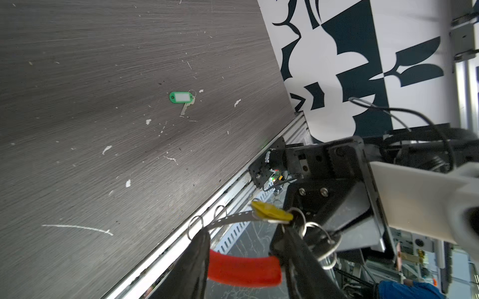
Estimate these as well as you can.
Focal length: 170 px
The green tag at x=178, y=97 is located 12.7 inches from the end effector's fingertips.
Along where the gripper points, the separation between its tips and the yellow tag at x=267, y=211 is 1.1 inches.
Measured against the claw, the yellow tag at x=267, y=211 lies right.
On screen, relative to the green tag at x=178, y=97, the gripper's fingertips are lower.
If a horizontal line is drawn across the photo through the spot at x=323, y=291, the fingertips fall above it.
